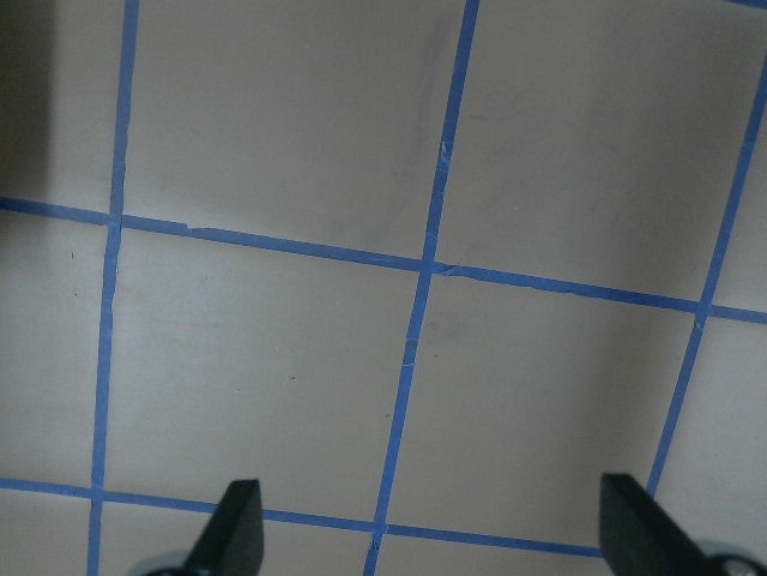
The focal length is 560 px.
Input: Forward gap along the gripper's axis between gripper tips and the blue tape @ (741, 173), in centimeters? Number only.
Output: 30.9
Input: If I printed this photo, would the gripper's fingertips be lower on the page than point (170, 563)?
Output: no
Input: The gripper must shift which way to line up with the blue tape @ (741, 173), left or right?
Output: right
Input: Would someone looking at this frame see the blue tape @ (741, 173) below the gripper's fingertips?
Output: no
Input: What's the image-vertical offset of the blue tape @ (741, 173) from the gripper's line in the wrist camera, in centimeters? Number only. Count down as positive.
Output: -11.8
